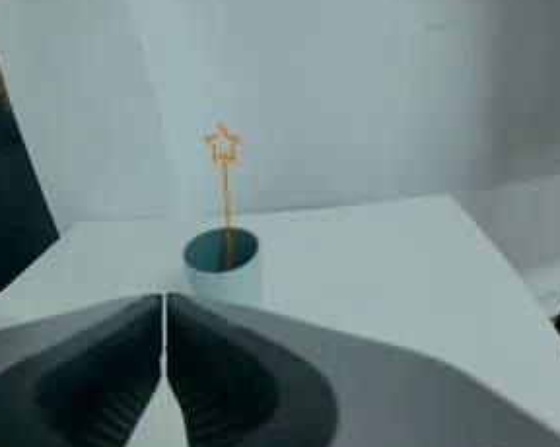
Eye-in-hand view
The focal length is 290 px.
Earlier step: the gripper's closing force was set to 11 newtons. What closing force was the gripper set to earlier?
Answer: The gripper's closing force was set to 11 newtons.
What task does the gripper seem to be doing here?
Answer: It seems to be putting a star-topped stick into a cup or taking it out.
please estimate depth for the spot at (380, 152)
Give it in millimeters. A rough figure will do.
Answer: 699mm.
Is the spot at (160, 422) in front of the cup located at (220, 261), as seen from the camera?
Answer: Yes.
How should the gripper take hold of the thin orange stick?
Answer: Close the fingers gently around its thin shaft so that it doesn't bend or snap.
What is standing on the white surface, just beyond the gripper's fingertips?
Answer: A light-coloured cup
